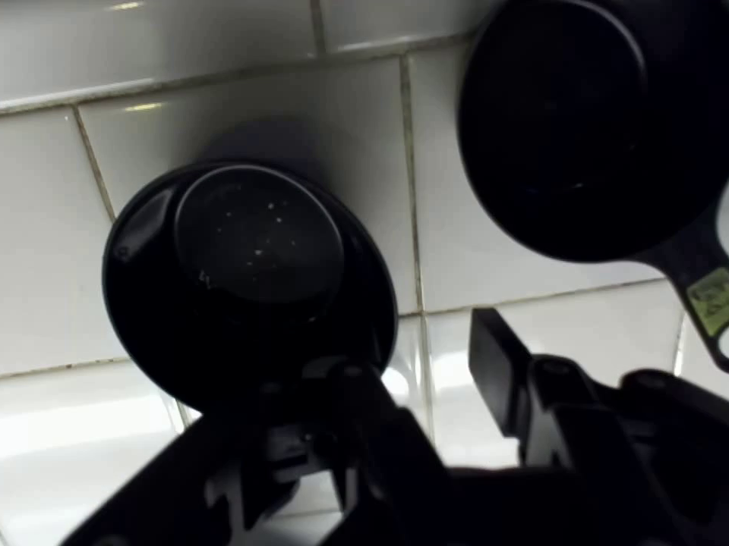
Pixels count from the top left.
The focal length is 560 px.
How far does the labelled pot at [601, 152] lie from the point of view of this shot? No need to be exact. Around 20 centimeters.
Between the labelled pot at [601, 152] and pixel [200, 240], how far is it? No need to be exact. Around 15 centimeters.
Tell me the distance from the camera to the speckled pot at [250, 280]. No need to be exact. Around 20 centimeters.
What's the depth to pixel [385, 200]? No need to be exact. Around 21 centimeters.
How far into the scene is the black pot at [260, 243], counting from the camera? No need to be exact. Around 20 centimeters.
